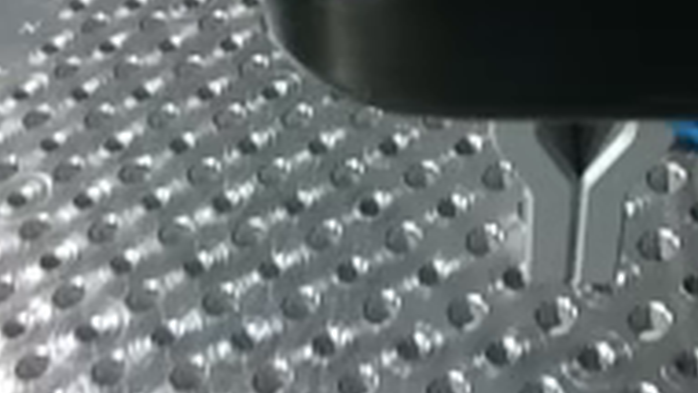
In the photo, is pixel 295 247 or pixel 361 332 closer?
pixel 361 332

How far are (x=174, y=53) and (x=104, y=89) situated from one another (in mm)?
22

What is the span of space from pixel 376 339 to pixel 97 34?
0.158 m

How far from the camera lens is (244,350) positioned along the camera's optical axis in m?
0.256

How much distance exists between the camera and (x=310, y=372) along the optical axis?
246 mm

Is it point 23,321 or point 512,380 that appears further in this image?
point 23,321

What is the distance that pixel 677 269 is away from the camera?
0.235m

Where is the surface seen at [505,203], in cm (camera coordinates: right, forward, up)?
(3.7, 26.2, -0.2)

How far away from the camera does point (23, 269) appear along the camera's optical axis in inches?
11.55

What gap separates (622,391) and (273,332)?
8.1 cm

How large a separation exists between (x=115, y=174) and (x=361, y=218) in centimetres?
7.5

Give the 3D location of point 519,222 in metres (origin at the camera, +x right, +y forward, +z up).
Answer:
(0.040, 0.256, -0.006)

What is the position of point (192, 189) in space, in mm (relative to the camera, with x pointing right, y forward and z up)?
(-40, 296, 2)

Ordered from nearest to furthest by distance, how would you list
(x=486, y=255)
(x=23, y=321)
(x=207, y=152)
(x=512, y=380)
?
(x=512, y=380), (x=486, y=255), (x=23, y=321), (x=207, y=152)

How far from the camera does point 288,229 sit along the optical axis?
277 mm

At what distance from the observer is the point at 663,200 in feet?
0.816

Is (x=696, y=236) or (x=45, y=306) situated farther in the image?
(x=45, y=306)

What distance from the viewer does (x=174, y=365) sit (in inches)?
10.17

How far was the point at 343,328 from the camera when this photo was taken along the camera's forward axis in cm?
25.1

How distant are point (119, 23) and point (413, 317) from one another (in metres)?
0.158

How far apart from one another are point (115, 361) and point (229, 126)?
7.5 centimetres

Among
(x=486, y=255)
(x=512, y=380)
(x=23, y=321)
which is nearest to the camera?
(x=512, y=380)

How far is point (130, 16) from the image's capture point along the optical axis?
0.356 meters
